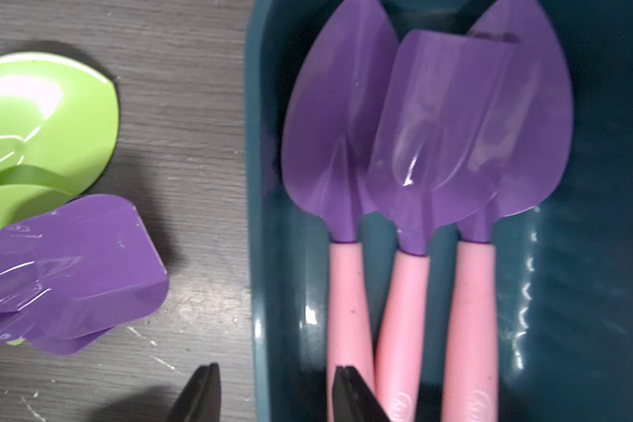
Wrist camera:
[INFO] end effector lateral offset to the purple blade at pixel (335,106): 0.02 m right
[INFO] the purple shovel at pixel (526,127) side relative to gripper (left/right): right
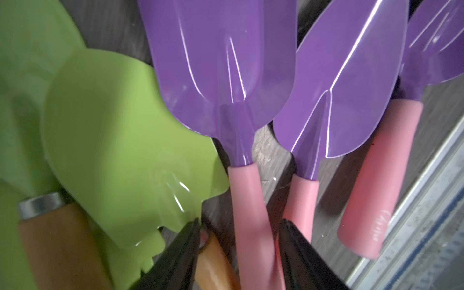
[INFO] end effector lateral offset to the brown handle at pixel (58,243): 0.08 m left
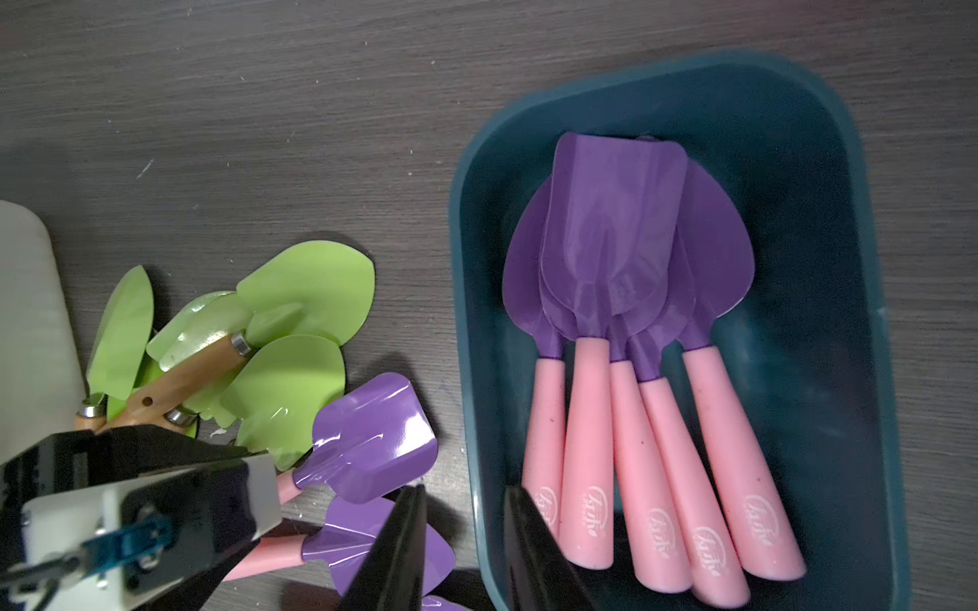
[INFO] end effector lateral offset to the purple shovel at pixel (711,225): 0.12 m right
